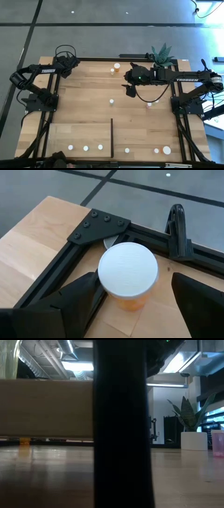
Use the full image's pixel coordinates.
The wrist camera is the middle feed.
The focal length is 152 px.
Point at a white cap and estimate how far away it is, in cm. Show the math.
Location: (128, 268)
Edges: (100, 259), (152, 287)
Apparent span = sqrt((152 - 100)^2 + (287 - 259)^2) = 59 px
Real span ≈ 4.5 cm
Depth = focal length * real span / apparent span = 152 * 4.5 / 59 = 11.6 cm
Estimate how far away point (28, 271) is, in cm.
20.0
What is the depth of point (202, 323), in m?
0.07
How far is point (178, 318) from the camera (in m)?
0.15
